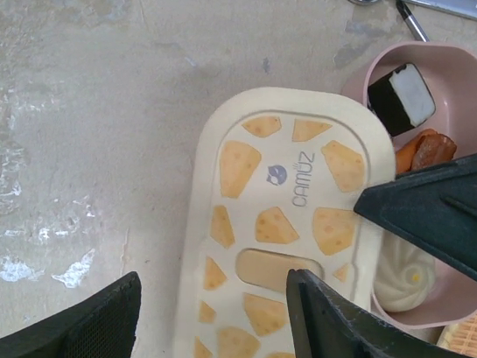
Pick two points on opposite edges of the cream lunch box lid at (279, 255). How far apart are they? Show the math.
Actual span: about 10.2 cm
Opposite edges: (184, 243), (375, 269)
Span in the image = sqrt((375 - 184)^2 + (269 - 243)^2) = 193 px
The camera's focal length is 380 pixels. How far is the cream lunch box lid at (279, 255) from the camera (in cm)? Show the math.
Distance from the camera = focal length * actual span / span in the image = 380 * 10.2 / 193 = 20.1 cm
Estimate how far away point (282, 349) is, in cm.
20.4
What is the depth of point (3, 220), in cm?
23.4
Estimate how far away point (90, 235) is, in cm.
24.5
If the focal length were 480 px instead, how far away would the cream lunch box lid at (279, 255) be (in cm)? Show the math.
Distance from the camera = focal length * actual span / span in the image = 480 * 10.2 / 193 = 25.4 cm
